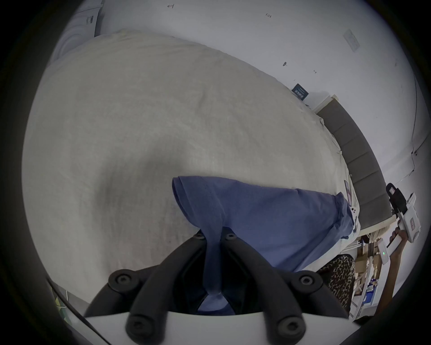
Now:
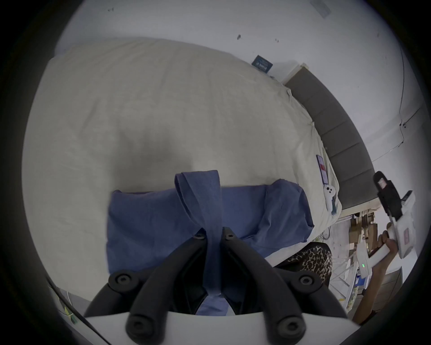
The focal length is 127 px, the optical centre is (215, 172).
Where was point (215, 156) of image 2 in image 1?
[304, 171]
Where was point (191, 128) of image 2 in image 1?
[288, 145]
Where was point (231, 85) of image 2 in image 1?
[292, 112]
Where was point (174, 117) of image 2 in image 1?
[276, 132]
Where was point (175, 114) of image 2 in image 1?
[276, 130]
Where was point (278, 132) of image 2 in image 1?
[324, 158]
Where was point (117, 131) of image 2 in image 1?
[243, 129]
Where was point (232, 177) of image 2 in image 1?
[312, 188]
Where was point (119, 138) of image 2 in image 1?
[248, 136]
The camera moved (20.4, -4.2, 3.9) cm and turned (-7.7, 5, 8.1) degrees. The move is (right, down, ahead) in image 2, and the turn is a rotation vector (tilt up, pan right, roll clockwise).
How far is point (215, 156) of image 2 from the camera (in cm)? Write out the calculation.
Match in image 1: (304, 171)
Lens distortion: too large to triangulate
Depth by eye ~ 26.2 cm
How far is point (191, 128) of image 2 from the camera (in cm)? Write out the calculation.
Match in image 1: (288, 145)
Lens distortion: too large to triangulate
Depth by eye ~ 25.9 cm
